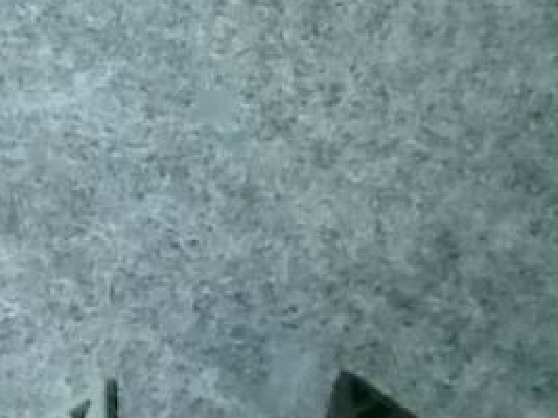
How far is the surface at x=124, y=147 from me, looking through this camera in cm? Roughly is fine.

15

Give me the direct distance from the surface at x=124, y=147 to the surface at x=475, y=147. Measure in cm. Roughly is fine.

6

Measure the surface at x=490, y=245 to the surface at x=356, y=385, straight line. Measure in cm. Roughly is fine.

4

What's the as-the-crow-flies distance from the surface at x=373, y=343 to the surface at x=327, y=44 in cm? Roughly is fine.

5

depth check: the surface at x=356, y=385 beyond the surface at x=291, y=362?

no

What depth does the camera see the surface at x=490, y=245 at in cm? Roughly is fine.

16

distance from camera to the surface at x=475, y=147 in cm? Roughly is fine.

16

